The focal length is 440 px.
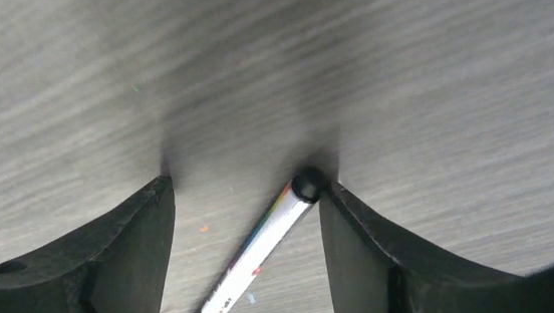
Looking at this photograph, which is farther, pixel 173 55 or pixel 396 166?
pixel 396 166

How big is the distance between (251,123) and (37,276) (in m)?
0.074

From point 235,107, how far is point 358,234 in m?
0.051

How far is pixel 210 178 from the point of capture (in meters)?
0.145

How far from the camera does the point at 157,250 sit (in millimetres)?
124

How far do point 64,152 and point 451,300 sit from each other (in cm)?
12.2

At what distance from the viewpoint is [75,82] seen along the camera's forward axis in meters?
0.117

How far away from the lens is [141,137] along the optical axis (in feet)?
0.432

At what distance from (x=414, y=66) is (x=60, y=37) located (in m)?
0.093

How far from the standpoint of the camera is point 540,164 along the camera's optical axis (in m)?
0.143

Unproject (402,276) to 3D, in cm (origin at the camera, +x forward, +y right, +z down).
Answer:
(7.1, 2.0, 1.9)

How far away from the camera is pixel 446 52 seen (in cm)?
11.4

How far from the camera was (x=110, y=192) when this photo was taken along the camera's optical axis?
0.488ft

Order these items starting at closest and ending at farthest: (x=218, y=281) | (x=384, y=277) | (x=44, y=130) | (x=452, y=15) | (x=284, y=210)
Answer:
1. (x=384, y=277)
2. (x=452, y=15)
3. (x=44, y=130)
4. (x=284, y=210)
5. (x=218, y=281)

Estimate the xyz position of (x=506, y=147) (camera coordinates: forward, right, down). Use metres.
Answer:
(0.138, 0.071, -0.003)

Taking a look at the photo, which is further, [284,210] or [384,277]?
[284,210]

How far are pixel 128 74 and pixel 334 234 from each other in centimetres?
7.2

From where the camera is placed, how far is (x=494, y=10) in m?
0.106

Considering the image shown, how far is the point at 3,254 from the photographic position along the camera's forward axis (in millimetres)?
175

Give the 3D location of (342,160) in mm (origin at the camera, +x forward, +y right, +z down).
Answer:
(140, 21, 1)

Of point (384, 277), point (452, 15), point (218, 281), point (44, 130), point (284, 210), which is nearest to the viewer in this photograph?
point (384, 277)

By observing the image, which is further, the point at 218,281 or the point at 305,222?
the point at 218,281

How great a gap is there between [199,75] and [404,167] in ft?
0.237
